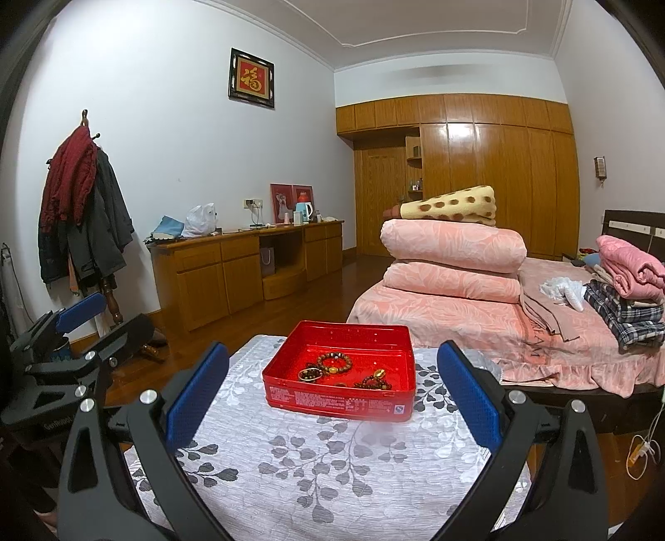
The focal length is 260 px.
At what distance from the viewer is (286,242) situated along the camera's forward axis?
8.321 feet

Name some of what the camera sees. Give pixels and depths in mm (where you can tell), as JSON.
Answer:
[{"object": "grey leaf-print cloth", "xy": [333, 470], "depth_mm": 261}, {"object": "coat rack", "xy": [84, 118]}, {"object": "bed", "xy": [457, 321], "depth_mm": 820}, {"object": "gold charm", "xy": [379, 374], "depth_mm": 463}, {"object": "darker bead ring", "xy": [311, 375]}, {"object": "shallow red tin", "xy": [312, 395], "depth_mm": 360}]

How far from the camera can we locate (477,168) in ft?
8.821

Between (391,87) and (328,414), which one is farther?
(391,87)

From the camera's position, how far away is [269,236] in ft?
7.321

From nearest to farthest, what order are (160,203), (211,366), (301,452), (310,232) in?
1. (211,366)
2. (301,452)
3. (160,203)
4. (310,232)

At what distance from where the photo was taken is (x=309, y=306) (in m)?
2.074

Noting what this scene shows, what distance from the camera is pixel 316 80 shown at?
2.938m

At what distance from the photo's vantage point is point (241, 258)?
1.847 metres

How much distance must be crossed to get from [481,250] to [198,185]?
6.899ft

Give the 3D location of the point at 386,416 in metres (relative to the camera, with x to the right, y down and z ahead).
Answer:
(0.081, 0.221, 0.345)

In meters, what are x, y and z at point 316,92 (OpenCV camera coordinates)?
(-0.244, -2.583, 2.995)

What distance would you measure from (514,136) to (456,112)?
83.2 cm

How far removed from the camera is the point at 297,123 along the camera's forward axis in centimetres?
279.7

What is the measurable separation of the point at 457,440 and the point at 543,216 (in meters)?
3.348

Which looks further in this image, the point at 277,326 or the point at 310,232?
the point at 310,232

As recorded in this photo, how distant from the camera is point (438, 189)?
9.942 feet

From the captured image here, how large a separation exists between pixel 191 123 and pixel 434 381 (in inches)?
94.13
